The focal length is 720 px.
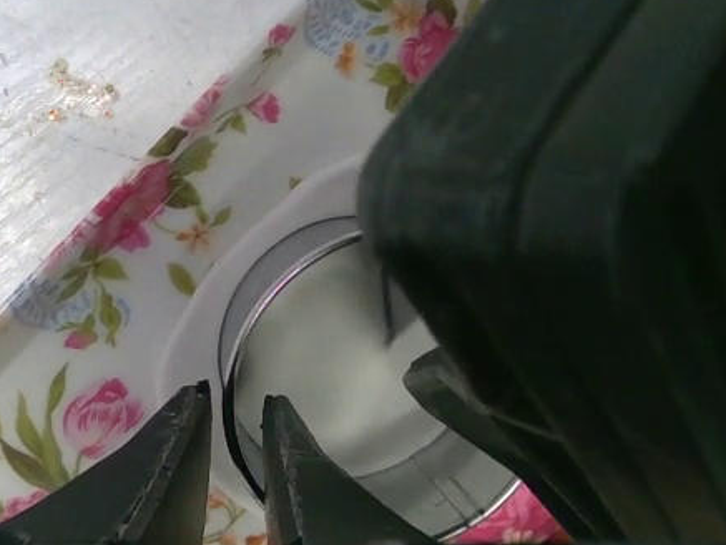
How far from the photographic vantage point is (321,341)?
0.569 ft

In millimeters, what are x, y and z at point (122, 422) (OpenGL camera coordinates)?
(-58, -36, -164)

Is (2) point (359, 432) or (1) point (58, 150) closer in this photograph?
(1) point (58, 150)

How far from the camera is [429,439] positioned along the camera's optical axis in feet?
0.609

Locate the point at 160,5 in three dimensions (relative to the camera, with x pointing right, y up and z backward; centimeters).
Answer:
(-4.5, 5.9, -15.7)

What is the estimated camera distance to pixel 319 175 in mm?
172

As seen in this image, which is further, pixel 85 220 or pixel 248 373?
pixel 248 373

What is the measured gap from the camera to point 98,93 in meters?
0.155

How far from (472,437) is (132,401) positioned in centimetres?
7.9

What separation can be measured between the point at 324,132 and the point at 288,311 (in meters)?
0.043

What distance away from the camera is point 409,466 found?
0.184 m

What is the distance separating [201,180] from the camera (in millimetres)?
163

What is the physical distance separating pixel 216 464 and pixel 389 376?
0.158ft

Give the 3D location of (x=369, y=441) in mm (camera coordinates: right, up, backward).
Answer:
(1, -42, -181)

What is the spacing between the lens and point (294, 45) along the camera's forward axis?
0.543 feet

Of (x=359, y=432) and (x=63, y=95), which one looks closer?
(x=63, y=95)

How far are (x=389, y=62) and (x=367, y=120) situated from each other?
0.014 meters

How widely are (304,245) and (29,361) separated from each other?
0.070 metres

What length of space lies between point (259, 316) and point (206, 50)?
62mm

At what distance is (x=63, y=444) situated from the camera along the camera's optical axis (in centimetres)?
16.0

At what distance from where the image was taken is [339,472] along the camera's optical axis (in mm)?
96
